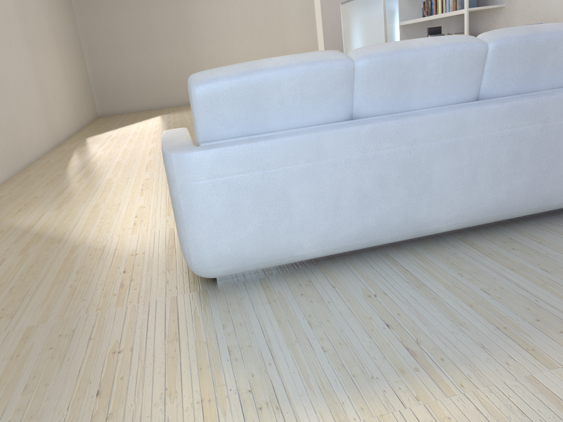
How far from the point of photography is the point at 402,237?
2.07m

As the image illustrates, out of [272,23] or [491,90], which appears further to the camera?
[272,23]

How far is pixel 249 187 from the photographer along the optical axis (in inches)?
72.2

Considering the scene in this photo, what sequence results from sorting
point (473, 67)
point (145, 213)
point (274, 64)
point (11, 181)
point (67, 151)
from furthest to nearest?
point (67, 151)
point (11, 181)
point (145, 213)
point (473, 67)
point (274, 64)

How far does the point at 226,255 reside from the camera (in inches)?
74.4

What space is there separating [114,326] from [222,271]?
1.45 ft

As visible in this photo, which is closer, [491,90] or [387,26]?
[491,90]

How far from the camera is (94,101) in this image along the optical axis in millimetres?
11232

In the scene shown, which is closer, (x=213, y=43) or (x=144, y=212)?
(x=144, y=212)

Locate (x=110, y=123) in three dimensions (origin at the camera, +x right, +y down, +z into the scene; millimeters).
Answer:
(-3349, -1715, 9534)

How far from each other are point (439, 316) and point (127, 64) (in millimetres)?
11079

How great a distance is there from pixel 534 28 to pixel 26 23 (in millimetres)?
6728

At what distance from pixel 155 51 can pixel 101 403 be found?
36.1 ft

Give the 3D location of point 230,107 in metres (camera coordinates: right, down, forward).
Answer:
(-0.19, -0.39, 1.83)

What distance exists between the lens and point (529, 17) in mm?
4876

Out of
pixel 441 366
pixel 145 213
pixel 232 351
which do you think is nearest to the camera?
pixel 441 366

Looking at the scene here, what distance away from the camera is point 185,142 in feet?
6.51

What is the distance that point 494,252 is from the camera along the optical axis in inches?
77.9

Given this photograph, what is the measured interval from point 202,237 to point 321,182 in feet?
1.66

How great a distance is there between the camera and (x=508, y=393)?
121 cm

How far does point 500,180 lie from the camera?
81.4 inches

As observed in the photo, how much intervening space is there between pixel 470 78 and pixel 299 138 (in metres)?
0.80

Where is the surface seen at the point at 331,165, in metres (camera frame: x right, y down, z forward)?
(0.19, -0.18, 1.88)
